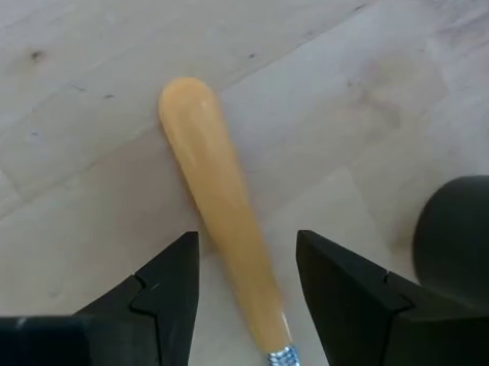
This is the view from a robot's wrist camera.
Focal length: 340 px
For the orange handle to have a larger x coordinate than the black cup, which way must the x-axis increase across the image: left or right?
left
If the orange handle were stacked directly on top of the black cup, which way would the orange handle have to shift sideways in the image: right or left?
right
